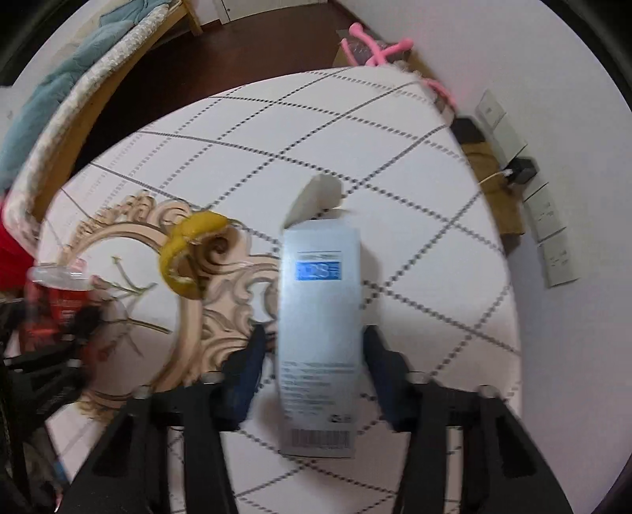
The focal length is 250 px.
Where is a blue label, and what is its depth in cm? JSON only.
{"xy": [318, 271], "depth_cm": 10.3}
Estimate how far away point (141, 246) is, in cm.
15.4
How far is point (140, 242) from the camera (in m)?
0.155
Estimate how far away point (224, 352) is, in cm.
13.0
